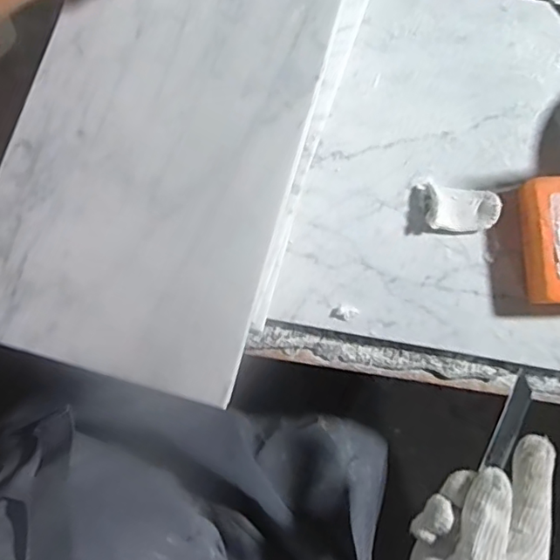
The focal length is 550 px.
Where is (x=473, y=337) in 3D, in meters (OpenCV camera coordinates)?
(0.146, 0.042, 0.427)

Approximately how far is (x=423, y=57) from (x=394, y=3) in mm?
52

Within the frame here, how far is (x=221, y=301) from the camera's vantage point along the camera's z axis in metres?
0.29

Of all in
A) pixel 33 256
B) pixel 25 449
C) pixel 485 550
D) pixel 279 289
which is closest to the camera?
pixel 33 256

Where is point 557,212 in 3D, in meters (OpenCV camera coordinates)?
(0.202, -0.050, 0.408)

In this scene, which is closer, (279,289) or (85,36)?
(85,36)

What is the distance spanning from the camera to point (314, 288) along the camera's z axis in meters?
0.42

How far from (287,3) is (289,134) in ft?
0.27

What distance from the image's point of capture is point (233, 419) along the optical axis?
49.4 cm

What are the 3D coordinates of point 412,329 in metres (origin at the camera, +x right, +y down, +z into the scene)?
(0.099, 0.036, 0.421)

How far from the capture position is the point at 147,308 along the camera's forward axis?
0.29 m

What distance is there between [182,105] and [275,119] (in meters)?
0.05

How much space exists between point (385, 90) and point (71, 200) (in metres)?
0.27

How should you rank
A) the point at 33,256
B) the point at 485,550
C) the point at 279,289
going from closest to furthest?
the point at 33,256 → the point at 485,550 → the point at 279,289

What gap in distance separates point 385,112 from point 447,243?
0.12 meters

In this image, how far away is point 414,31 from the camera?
0.45 m

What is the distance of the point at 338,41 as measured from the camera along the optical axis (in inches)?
14.93

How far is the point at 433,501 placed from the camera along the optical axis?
0.37 metres

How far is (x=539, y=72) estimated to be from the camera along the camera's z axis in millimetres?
454

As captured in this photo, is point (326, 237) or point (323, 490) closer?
point (326, 237)

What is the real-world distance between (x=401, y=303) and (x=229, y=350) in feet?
0.59

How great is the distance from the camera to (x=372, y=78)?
0.44 m
